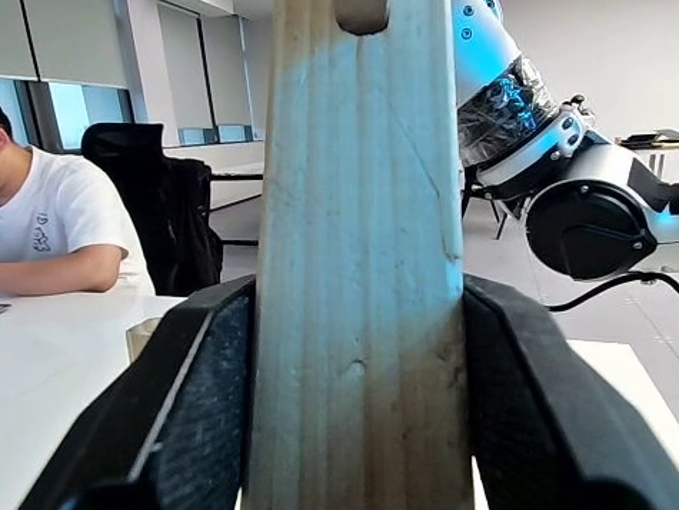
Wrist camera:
Estimate how far the leg at (360, 245) lies from pixel (269, 376) in the physical scene.

about 0.030 meters

Can you estimate how far pixel (418, 212) is from pixel (463, 295)?

about 0.018 meters

How far from the camera would you say the leg at (360, 245) is?

about 0.083 meters

Between pixel (170, 355) and pixel (246, 355), what's the distance?

about 0.019 meters

How far does the camera sit from pixel (463, 295)?

about 0.079 meters

Compute the depth of pixel (246, 355) in camera coordinates.

about 0.080 meters

Which is closer to the camera if you compare pixel (375, 340) and pixel (32, 166)?

pixel (375, 340)

